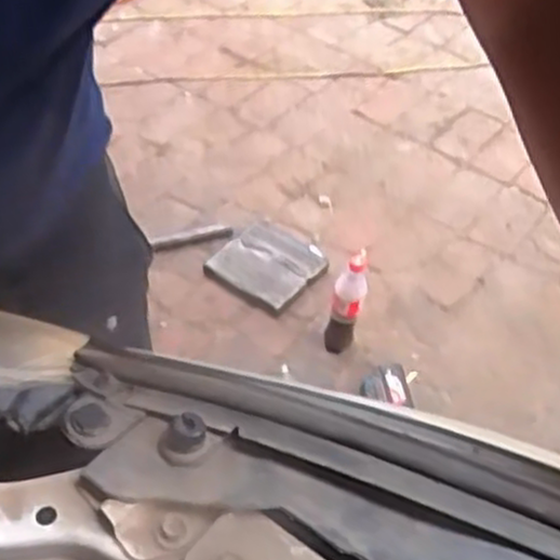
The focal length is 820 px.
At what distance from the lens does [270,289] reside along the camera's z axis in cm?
169.6

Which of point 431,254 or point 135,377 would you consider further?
point 431,254

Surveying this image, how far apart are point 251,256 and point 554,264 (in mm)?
639

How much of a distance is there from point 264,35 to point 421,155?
0.631m

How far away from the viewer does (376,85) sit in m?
2.210

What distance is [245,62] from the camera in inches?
89.30

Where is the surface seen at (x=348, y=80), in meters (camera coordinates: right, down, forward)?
(0.179, -0.525, 2.198)

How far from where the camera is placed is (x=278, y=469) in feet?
1.232

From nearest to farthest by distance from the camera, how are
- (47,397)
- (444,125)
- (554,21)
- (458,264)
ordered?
(554,21), (47,397), (458,264), (444,125)

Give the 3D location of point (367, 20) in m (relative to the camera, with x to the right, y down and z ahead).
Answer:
(0.255, -0.768, 2.475)

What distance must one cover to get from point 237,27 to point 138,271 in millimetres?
1800

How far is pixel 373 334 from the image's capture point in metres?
1.652

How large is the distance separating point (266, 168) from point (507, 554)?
1.740 m

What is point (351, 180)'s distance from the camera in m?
1.981

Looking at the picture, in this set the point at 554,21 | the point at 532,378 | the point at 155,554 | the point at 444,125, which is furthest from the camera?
the point at 444,125

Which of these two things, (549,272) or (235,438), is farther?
(549,272)

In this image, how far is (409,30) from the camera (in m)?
2.431

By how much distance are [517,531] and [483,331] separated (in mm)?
1427

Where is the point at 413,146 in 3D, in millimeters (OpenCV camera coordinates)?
(328, -329, 2059)

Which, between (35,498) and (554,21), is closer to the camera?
(554,21)

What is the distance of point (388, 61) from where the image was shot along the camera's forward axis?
2.354 m

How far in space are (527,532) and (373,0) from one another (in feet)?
7.823

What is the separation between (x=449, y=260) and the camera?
1.841m
